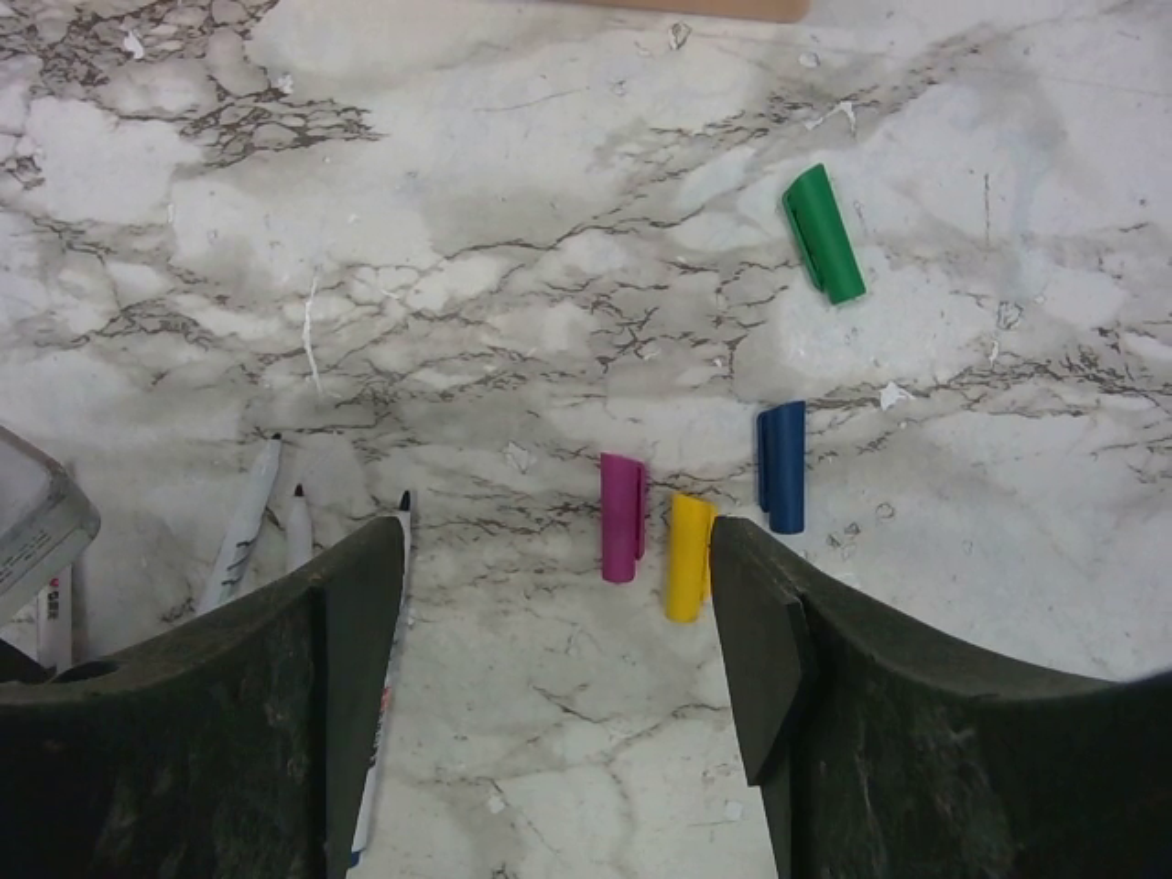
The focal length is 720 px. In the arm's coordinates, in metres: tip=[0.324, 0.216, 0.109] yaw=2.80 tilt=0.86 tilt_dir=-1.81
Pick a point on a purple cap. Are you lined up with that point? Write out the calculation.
Purple cap: pixel (621, 519)
Where the gripper would land if it went straight down: (596, 491)
Error right in the image ≈ 0.009 m
Error up in the image ≈ -0.008 m
Image right, in the arm's axes = (cos(yaw), sin(yaw)) = (cos(2.80), sin(2.80)) = (-0.942, 0.335)
Image up, in the arm's axes = (-sin(yaw), cos(yaw)) = (-0.335, -0.942)
Move = error right × image right + error up × image up = 0.009 × (-0.942, 0.335) + (-0.008) × (-0.335, -0.942) = (-0.006, 0.011) m
Target = tip + move = (0.324, 0.216) + (-0.006, 0.011) = (0.318, 0.227) m
Distance to move = √((-0.006)² + 0.011²) = 0.013 m
Lined up (within 0.02 m)? 0.013 < 0.02, so yes
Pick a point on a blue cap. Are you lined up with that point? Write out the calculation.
Blue cap: pixel (782, 467)
Where the gripper would land if it went straight down: (596, 491)
Error right in the image ≈ 0.060 m
Error up in the image ≈ 0.008 m
Image right, in the arm's axes = (cos(yaw), sin(yaw)) = (cos(2.80), sin(2.80)) = (-0.942, 0.335)
Image up, in the arm's axes = (-sin(yaw), cos(yaw)) = (-0.335, -0.942)
Move = error right × image right + error up × image up = 0.060 × (-0.942, 0.335) + 0.008 × (-0.335, -0.942) = (-0.059, 0.013) m
Target = tip + move = (0.324, 0.216) + (-0.059, 0.013) = (0.265, 0.229) m
Distance to move = √((-0.059)² + 0.013²) = 0.060 m
Lined up (within 0.02 m)? 0.060 ≥ 0.02, so no
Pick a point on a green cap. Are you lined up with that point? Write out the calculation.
Green cap: pixel (824, 231)
Where the gripper would land if it went straight down: (596, 491)
Error right in the image ≈ 0.071 m
Error up in the image ≈ 0.080 m
Image right, in the arm's axes = (cos(yaw), sin(yaw)) = (cos(2.80), sin(2.80)) = (-0.942, 0.335)
Image up, in the arm's axes = (-sin(yaw), cos(yaw)) = (-0.335, -0.942)
Move = error right × image right + error up × image up = 0.071 × (-0.942, 0.335) + 0.080 × (-0.335, -0.942) = (-0.094, -0.052) m
Target = tip + move = (0.324, 0.216) + (-0.094, -0.052) = (0.230, 0.164) m
Distance to move = √((-0.094)² + (-0.052)²) = 0.107 m
Lined up (within 0.02 m)? 0.107 ≥ 0.02, so no
